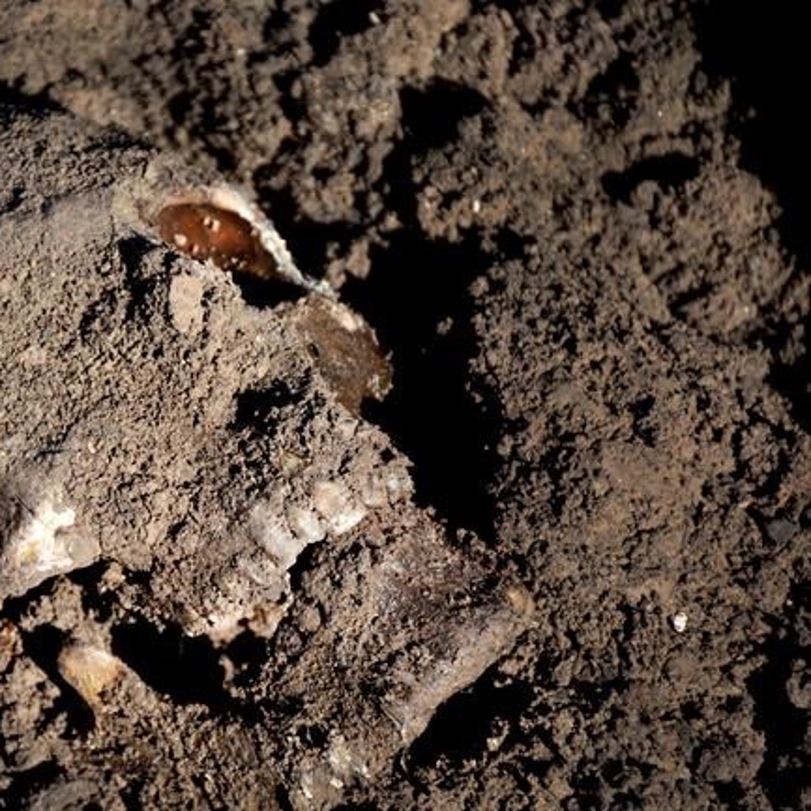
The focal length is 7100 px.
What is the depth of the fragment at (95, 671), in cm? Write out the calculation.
Endpoints: (61, 648), (115, 685)
True span ≈ 1.8 cm
Apparent span = √((115 − 61)² + (685 − 648)²) = 65 px
Depth = focal length × true span / apparent span = 7100 × 1.8 / 65 = 196.6 cm
